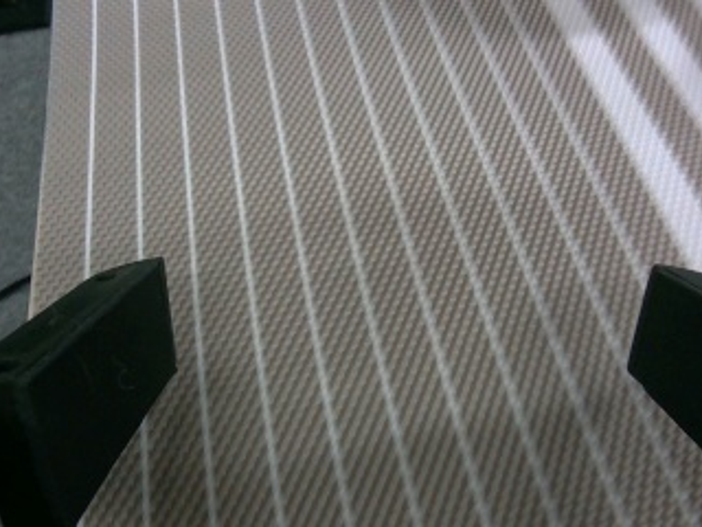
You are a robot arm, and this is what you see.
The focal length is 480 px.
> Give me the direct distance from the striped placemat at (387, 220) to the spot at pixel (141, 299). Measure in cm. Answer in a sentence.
The estimated distance from the spot at pixel (141, 299) to the striped placemat at (387, 220) is 6 cm.
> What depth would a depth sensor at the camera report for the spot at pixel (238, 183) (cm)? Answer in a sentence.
From where the picture was taken, the spot at pixel (238, 183) is about 12 cm away.
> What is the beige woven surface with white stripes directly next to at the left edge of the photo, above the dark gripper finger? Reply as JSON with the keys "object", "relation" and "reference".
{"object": "beige woven surface with white stripes", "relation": "next to", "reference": "grey surface"}
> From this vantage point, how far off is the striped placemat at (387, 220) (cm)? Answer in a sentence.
The range from the camera to the striped placemat at (387, 220) is 12 cm.
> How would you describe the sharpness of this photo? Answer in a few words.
Slightly soft and grainy.
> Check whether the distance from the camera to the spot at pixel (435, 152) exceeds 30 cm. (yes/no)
no
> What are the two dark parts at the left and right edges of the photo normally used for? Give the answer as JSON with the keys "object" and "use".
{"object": "gripper fingers", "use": "grasping and holding objects"}
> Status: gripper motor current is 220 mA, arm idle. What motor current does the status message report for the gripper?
The gripper motor current is reported as 220 mA.
